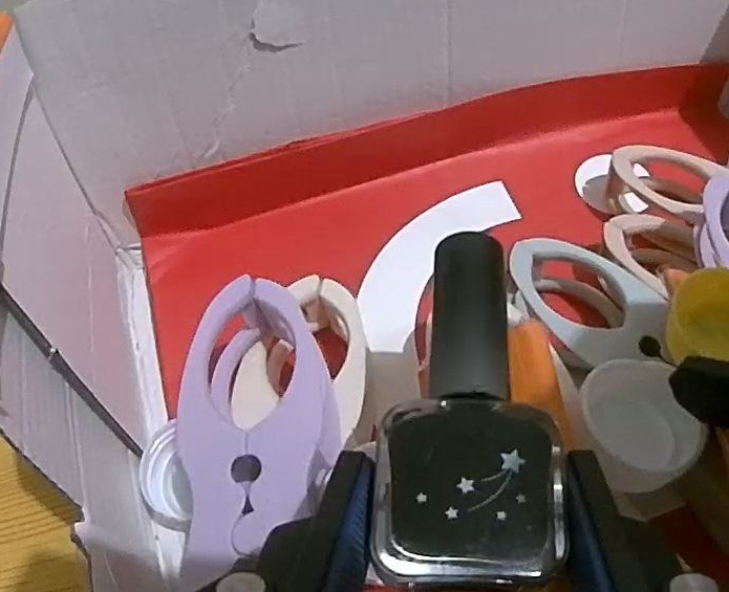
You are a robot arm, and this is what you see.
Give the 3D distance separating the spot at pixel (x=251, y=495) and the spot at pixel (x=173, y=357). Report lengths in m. 0.082 metres.
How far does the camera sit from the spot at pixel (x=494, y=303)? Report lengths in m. 0.133 metres.
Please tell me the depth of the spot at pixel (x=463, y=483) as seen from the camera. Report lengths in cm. 10.6 centimetres.
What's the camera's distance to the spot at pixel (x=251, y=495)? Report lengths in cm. 13.8 centimetres.
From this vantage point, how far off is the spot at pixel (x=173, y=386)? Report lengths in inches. 7.9 inches.
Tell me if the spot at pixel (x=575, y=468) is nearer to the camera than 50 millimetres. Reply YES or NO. NO.
